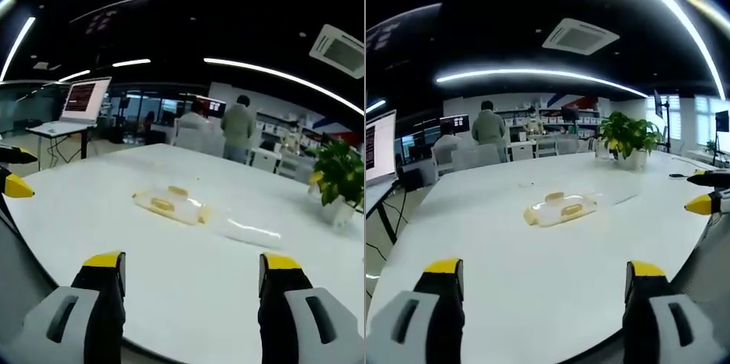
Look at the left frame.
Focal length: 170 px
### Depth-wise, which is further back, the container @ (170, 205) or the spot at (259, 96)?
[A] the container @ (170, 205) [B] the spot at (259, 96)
B

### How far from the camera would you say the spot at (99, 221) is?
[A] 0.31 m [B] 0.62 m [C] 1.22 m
A

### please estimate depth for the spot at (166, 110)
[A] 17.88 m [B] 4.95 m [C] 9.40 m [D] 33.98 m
B

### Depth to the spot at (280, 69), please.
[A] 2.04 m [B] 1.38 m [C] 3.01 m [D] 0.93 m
C

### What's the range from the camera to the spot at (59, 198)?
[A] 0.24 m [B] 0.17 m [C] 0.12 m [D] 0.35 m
D

